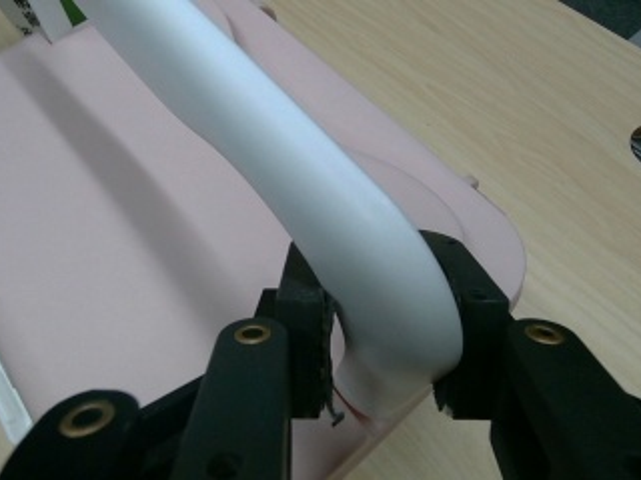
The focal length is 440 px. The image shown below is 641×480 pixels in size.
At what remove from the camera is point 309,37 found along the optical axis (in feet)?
1.289

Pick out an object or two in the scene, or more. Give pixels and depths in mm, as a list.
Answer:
- pink lid (111,231): 165 mm
- handle (311,171): 74 mm

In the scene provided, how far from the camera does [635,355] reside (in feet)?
0.868

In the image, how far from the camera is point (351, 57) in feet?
1.248

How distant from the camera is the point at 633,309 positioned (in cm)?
27.7

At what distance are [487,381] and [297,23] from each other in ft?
1.307

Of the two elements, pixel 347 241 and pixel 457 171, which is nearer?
pixel 347 241

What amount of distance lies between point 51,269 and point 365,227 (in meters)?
0.138

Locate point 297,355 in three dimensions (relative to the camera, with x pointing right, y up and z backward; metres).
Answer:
(-0.004, -0.020, -0.077)

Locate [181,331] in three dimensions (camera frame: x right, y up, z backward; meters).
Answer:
(-0.045, -0.030, -0.144)

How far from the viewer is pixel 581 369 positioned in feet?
0.205

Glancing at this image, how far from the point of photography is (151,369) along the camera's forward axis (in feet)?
0.442

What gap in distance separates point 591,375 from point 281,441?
0.045 m

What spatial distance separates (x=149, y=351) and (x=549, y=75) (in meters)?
0.379

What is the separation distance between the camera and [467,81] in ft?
1.195

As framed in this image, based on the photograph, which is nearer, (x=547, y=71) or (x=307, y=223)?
(x=307, y=223)

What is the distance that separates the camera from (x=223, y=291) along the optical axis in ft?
0.487

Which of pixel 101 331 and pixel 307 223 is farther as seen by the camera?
pixel 101 331
